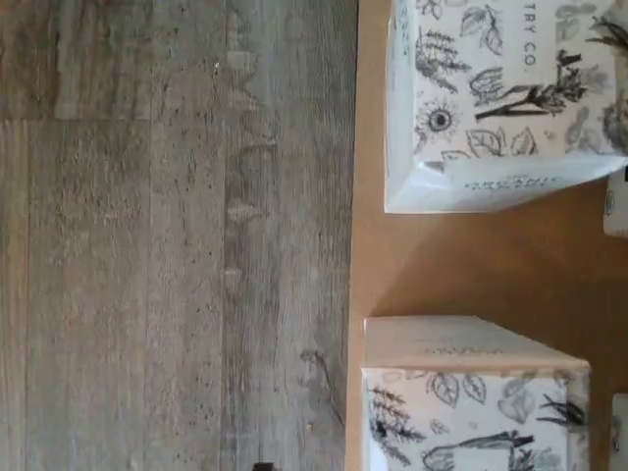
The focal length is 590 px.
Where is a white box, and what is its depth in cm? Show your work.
Position in the image: (465, 394)
Opposite edges: (363, 393), (588, 393)
Apparent size = 588 − 363 = 225 px
Real size ≈ 6.2 cm
Depth = focal length × real size / apparent size = 590 × 6.2 / 225 = 16.3 cm
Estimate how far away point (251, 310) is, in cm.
42.8
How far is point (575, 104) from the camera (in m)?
0.164
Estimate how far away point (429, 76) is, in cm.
17.2
